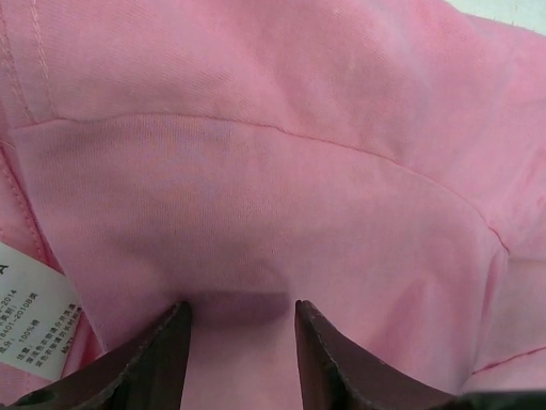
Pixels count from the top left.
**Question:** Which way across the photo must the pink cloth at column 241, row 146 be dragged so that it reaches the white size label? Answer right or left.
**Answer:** left

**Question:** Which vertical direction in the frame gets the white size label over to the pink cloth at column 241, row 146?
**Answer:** up

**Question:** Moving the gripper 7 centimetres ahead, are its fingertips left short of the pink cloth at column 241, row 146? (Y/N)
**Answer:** N

